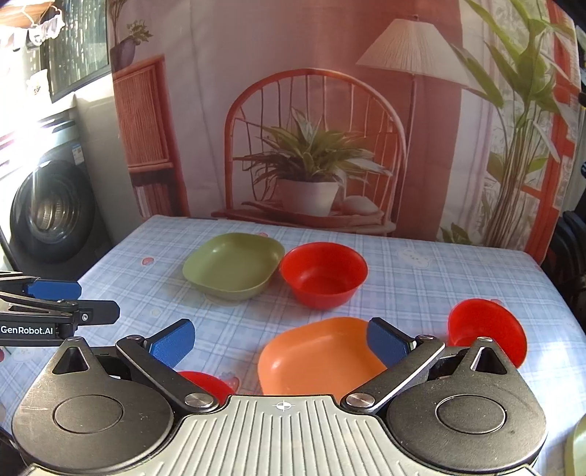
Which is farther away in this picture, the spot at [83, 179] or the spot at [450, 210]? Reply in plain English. My answer is the spot at [83, 179].
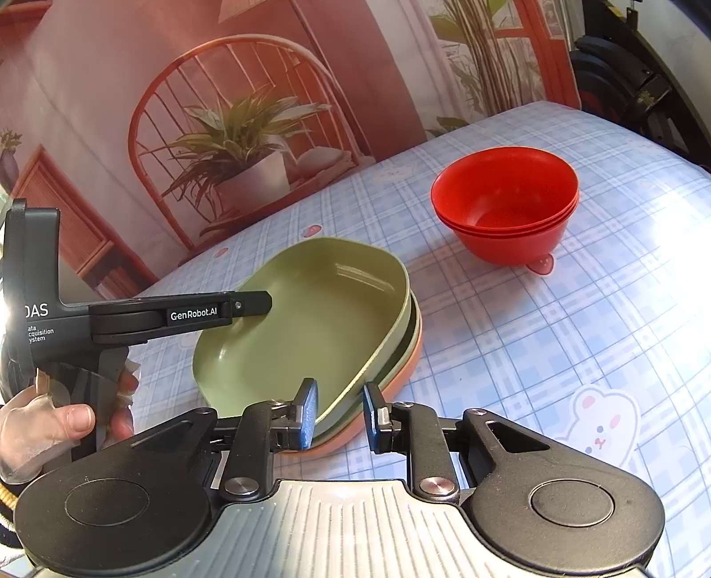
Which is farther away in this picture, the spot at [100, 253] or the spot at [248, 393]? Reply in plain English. My answer is the spot at [100, 253].
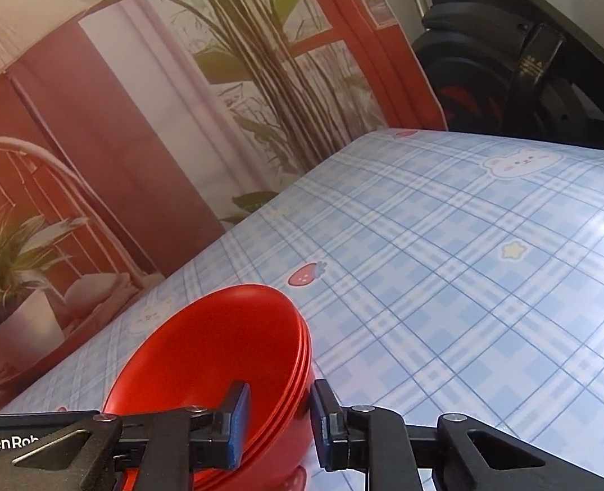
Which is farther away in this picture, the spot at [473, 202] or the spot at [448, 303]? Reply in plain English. My answer is the spot at [473, 202].
